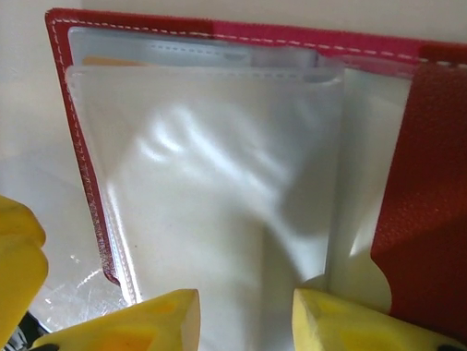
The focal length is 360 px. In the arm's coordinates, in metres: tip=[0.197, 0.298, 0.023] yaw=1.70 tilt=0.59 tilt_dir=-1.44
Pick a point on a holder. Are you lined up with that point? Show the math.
Holder: at (465, 195)
Going straight down, the gripper lands at: (253, 301)
Gap right in the picture: about 0.039 m
Gap up in the picture: about 0.043 m
Picture right, in the arm's axes = (cos(yaw), sin(yaw)) = (cos(1.70), sin(1.70)) = (-0.129, 0.992)
Picture up, in the arm's axes = (-sin(yaw), cos(yaw)) = (-0.992, -0.129)
Move = gap right * picture right + gap up * picture up = 0.039 * (-0.129, 0.992) + 0.043 * (-0.992, -0.129) = (-0.048, 0.033) m
Target = tip + move = (0.197, 0.298) + (-0.048, 0.033) = (0.149, 0.331) m
Distance to move = sqrt((-0.048)^2 + 0.033^2) = 0.058 m
Lined up (within 0.02 m)? 0.058 >= 0.02, so no
